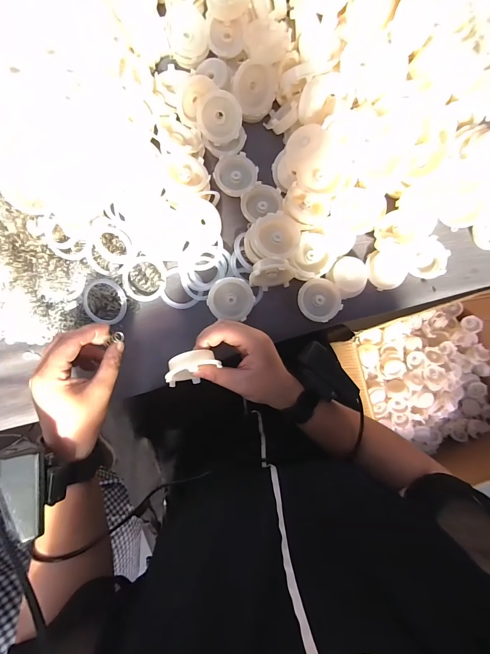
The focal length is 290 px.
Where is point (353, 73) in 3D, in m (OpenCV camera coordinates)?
(0.133, -0.311, 0.357)

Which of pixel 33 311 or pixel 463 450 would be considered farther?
pixel 463 450

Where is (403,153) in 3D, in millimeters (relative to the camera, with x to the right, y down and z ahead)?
(201, -220, 371)

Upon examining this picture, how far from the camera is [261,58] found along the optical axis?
348 mm

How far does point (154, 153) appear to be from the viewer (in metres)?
0.360

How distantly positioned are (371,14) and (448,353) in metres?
0.811

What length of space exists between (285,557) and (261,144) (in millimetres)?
463

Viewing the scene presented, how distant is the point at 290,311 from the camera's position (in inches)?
14.71

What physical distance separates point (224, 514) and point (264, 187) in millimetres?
374

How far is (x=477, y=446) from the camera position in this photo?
0.974 meters

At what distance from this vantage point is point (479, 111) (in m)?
0.393

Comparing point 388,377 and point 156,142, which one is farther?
point 388,377

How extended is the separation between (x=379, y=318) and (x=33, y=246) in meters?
0.746

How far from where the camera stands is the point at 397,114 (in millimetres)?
361

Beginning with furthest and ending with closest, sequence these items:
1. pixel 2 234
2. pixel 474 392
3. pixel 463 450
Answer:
pixel 463 450
pixel 474 392
pixel 2 234

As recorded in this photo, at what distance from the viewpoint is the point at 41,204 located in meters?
0.343

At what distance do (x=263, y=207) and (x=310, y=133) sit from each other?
0.094 meters

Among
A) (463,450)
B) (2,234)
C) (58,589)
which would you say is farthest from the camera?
(463,450)

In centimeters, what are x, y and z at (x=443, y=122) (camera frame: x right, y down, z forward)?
(25.0, -25.8, 36.7)

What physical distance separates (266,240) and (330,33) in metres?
0.280

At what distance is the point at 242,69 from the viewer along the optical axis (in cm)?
34.5

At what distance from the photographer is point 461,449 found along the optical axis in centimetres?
102.4
